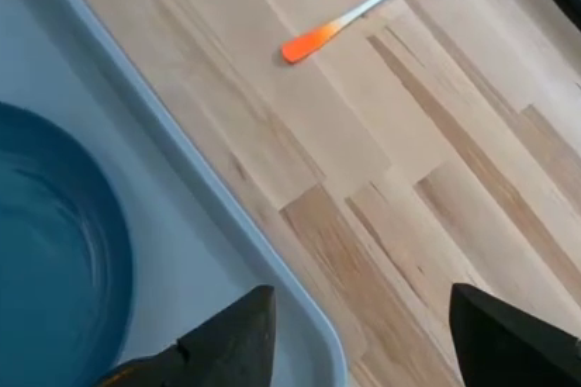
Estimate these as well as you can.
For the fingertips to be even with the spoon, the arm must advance 11.2 inches.
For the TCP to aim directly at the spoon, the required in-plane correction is 0.9 inches to the left and 2.6 inches up.
